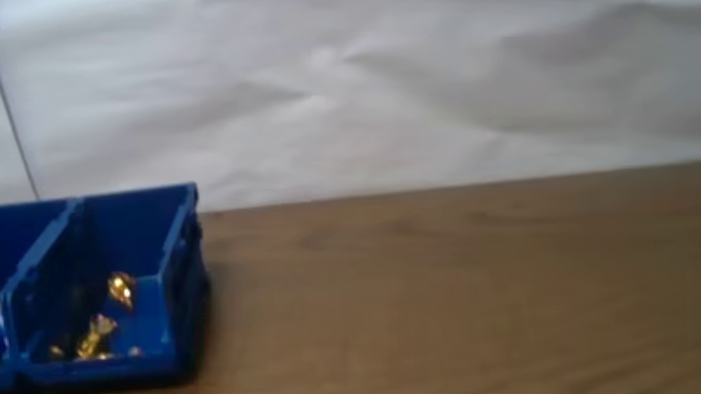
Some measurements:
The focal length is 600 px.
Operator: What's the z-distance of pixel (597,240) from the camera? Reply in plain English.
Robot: About 50.8 cm from the camera.
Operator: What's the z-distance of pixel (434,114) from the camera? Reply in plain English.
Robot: About 57.4 cm from the camera.
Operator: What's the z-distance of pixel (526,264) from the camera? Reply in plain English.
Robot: About 48.2 cm from the camera.
